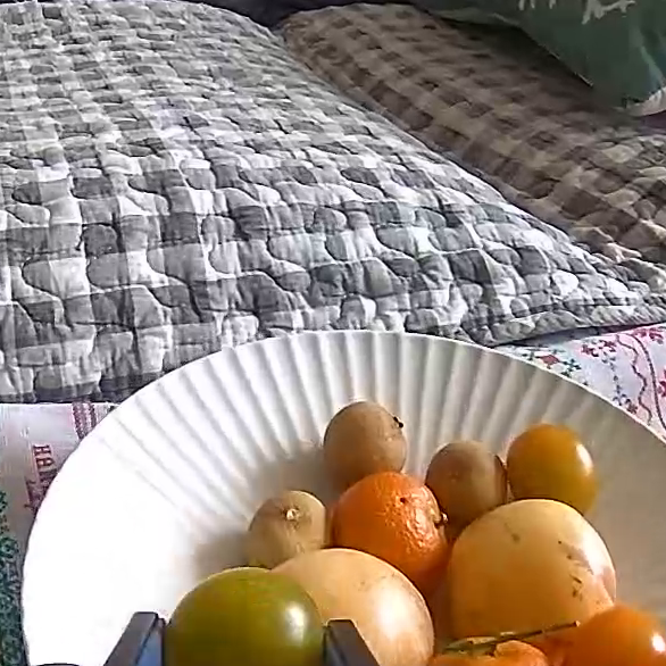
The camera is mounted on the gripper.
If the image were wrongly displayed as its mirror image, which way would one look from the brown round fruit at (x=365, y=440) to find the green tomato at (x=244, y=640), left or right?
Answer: right
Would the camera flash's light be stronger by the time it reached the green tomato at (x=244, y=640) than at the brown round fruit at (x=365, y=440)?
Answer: yes
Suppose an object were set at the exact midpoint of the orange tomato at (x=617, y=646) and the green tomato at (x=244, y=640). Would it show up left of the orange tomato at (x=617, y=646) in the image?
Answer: yes
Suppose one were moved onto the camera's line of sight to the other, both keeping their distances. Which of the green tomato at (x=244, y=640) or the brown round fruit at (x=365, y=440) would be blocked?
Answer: the brown round fruit
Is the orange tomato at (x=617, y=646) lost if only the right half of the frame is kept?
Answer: no
